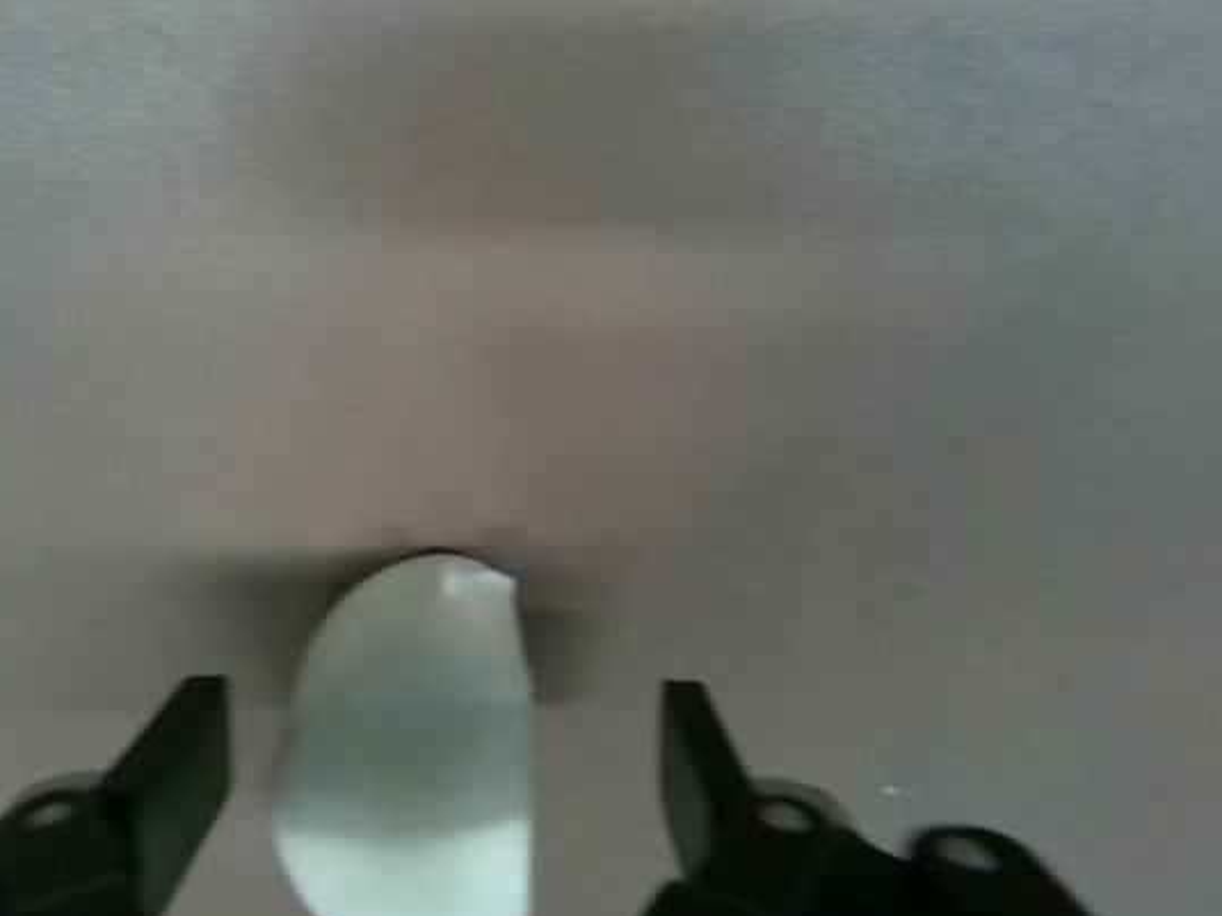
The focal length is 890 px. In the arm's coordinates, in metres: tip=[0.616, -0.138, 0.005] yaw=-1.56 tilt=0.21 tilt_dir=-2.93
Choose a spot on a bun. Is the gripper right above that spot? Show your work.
Bun: pixel (405, 768)
Spot straight below the gripper: (442, 744)
Offset right in the image: about -0.005 m
Offset up in the image: about 0.016 m, after correcting for the viewing angle (in raw pixels, the point is below the landing spot)
Image right, in the arm's axes = (cos(yaw), sin(yaw)) = (cos(-1.56), sin(-1.56)) = (0.011, -1.000)
Image up, in the arm's axes = (-sin(yaw), cos(yaw)) = (1.000, 0.011)
Move = offset right * image right + offset up * image up = -0.005 * (0.011, -1.000) + 0.016 * (1.000, 0.011) = (0.016, 0.005) m
New position = tip + move = (0.616, -0.138) + (0.016, 0.005) = (0.632, -0.133) m
Length of the move = sqrt(0.016^2 + 0.005^2) = 0.017 m
Lined up (within 0.02 m)? 0.017 < 0.02, so yes
